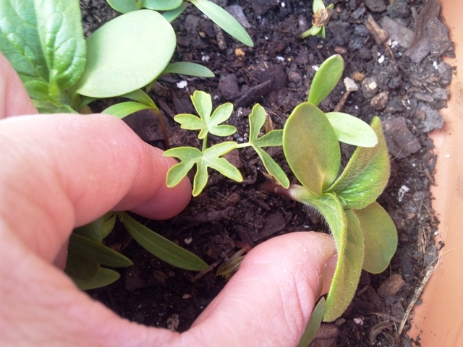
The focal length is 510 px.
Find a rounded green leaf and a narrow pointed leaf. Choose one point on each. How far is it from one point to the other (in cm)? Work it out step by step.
Rounded green leaf: pixel (126, 54), depth: about 13.7 cm
Narrow pointed leaf: pixel (345, 270), depth: about 13.7 cm
Difference in the image plane: about 8.3 cm
Depth difference = 13.7 - 13.7 = 0.0 cm
Straight-line distance = sqrt(difference in the image plane^2 + depth difference^2) = sqrt(8.3^2 + 0.0^2) = 8.3 cm
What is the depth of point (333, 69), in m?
0.139
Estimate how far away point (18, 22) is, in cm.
13.4
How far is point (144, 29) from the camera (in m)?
0.137
